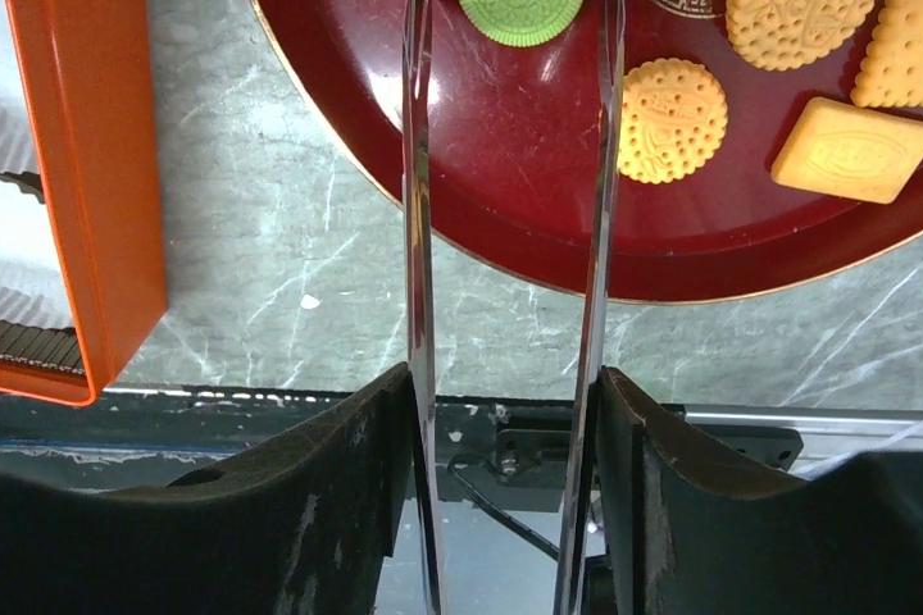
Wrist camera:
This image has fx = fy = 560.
the yellow square grasp width: 4 cm.
foreground pick, the red plate vs the yellow square: The yellow square.
the red plate located at <724, 236> distance from the yellow square located at <853, 153>: 6 cm.
